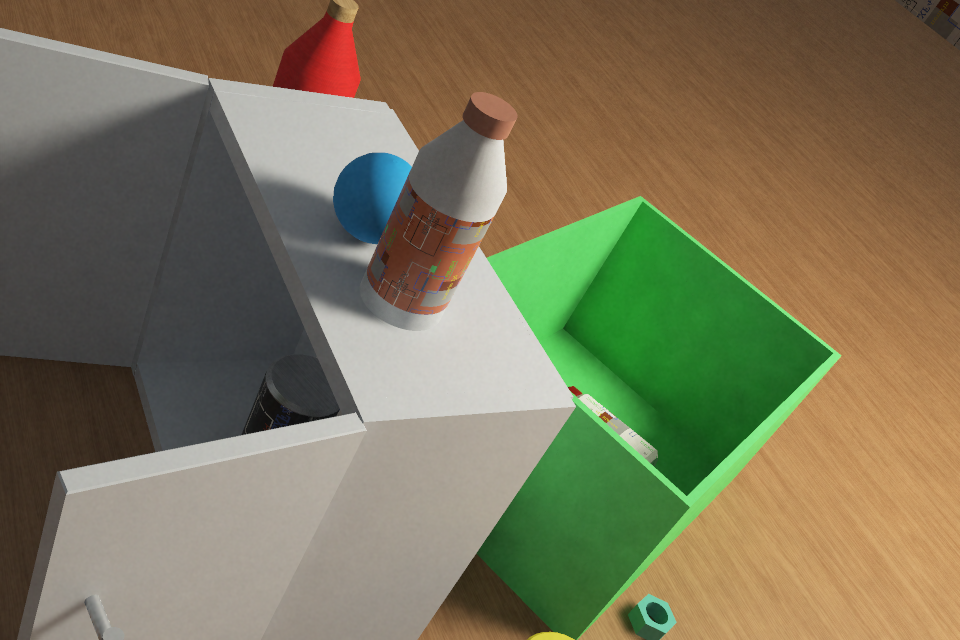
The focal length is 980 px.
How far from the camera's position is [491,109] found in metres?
0.573

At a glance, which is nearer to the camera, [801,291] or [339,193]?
[339,193]

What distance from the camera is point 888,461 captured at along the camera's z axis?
4.618ft

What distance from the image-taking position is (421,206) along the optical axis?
594mm

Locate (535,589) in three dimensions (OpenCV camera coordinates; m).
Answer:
(0.053, 0.256, 0.933)

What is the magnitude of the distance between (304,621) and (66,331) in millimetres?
380

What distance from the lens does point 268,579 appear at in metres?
0.635

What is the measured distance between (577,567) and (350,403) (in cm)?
39.4

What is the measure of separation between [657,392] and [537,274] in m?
0.279

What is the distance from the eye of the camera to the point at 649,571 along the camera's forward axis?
3.435 ft

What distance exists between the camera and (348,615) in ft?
2.430

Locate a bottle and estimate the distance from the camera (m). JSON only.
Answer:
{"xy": [440, 218], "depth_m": 0.592}

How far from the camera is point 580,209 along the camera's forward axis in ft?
5.222

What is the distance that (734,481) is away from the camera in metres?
1.224

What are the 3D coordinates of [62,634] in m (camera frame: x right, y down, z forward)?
(-0.232, 0.175, 0.544)

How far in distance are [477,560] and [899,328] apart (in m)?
1.116

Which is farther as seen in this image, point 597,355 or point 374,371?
point 597,355

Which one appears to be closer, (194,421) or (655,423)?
(194,421)
